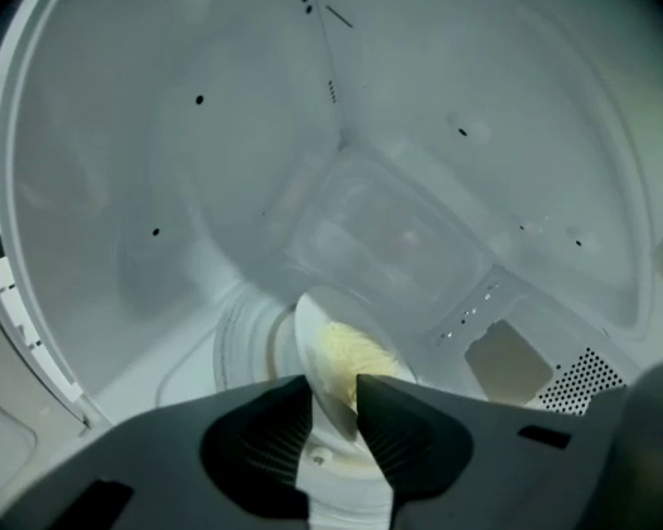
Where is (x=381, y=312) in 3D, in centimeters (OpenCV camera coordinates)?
(8.2, 7.8, 29.9)

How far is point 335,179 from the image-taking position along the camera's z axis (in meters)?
0.256

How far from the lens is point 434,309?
11.21 inches

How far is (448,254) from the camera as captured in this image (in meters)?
0.259

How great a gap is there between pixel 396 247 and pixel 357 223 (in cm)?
6.7

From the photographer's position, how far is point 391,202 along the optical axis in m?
0.254

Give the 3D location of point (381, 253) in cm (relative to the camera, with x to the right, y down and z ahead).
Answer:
(7.3, -1.7, 27.7)

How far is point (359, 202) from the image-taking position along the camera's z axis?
261 millimetres

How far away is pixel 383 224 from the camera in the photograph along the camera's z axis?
264 millimetres

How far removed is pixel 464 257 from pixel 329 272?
210 millimetres

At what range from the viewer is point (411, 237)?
0.862 feet

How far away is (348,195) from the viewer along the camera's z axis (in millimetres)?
260

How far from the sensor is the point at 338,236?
10.97 inches

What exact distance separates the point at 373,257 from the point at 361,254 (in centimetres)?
1.9

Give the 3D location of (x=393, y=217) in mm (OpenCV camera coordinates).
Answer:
(87, -69, 259)

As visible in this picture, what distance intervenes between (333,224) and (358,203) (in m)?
0.047
